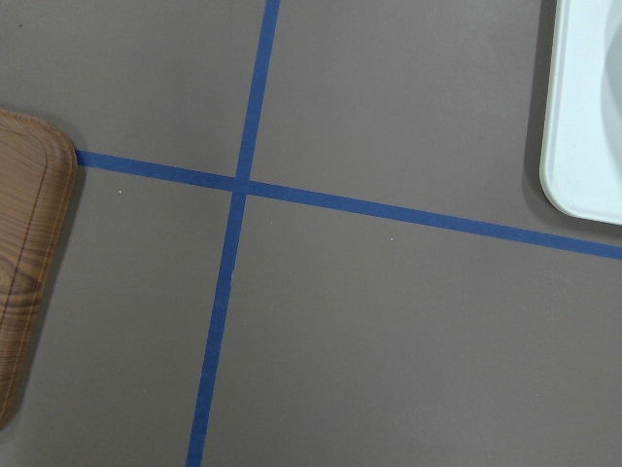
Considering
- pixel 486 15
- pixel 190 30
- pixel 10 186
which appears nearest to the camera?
pixel 10 186

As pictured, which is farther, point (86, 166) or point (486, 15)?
point (486, 15)

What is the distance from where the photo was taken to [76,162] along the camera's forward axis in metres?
0.303

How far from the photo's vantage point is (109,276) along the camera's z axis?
0.302 meters

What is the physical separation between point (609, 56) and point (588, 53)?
1.9 centimetres

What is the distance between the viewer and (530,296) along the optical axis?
1.104 feet

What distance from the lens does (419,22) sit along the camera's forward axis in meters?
0.341

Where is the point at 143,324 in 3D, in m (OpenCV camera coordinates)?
(-0.113, 0.059, 0.303)

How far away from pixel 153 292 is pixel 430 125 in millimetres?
231

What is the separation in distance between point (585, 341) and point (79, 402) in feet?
1.187

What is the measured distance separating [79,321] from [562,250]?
0.349m

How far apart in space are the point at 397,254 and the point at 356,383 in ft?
0.314

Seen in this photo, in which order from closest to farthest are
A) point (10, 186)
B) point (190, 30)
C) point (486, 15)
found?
point (10, 186)
point (190, 30)
point (486, 15)

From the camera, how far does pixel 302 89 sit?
0.327 meters

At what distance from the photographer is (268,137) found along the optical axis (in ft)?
1.054

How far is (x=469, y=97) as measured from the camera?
0.341 metres

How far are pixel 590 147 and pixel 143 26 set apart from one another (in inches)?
13.51

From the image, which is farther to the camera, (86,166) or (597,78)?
(597,78)

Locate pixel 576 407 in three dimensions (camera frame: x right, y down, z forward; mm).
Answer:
(197, 127, 334)

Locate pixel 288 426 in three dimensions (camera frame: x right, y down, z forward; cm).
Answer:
(-1.6, 13.0, 31.0)

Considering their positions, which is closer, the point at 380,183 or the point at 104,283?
the point at 104,283

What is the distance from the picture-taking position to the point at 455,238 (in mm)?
333

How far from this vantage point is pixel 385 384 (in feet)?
1.047
